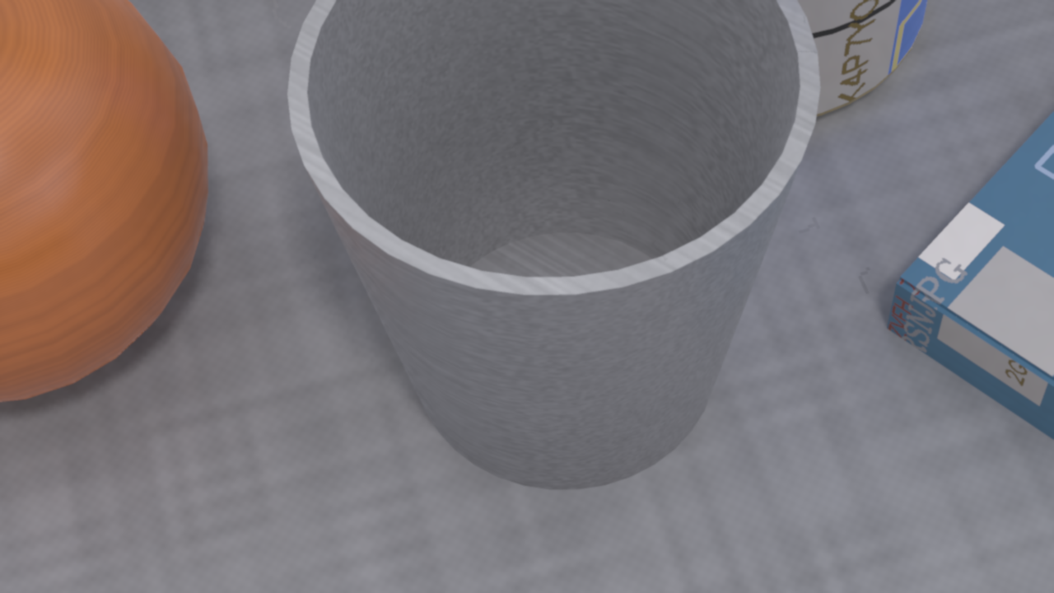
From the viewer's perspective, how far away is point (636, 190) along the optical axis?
1.192ft

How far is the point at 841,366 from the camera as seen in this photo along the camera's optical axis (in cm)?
36.3

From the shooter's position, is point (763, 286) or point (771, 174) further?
point (763, 286)

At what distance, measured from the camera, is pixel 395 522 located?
0.349m

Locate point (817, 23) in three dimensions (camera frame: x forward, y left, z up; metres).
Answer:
(0.366, -0.054, 0.051)

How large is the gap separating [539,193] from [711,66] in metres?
0.052

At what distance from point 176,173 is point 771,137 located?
0.101 m

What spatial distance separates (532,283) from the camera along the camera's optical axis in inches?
10.90

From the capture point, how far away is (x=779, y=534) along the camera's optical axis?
1.132ft

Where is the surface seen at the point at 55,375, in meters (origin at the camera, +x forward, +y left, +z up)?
(0.337, 0.081, -0.014)

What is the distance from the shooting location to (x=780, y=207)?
0.295 metres

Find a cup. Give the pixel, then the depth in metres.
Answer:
[557, 193], 0.369 metres

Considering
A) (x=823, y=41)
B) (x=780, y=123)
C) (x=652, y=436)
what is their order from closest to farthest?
(x=780, y=123)
(x=652, y=436)
(x=823, y=41)

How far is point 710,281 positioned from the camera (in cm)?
28.9

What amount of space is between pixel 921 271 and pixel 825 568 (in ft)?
0.187

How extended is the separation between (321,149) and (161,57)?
0.058 meters

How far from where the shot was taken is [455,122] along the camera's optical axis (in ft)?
1.141

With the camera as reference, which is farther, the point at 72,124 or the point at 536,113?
the point at 536,113
